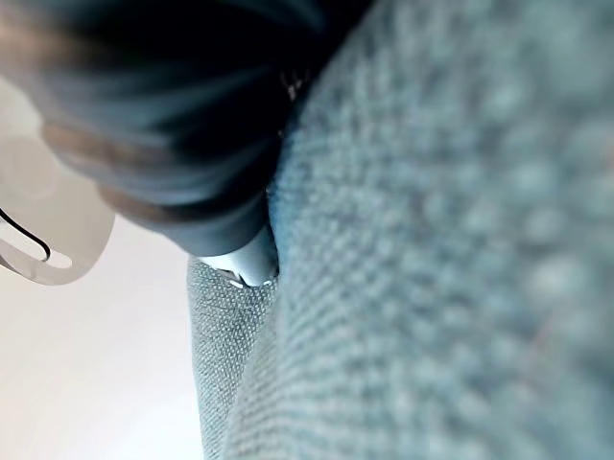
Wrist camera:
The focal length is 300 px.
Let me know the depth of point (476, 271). approximately 4.0 cm
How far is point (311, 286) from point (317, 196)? approximately 2.0 cm
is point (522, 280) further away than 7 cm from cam nope
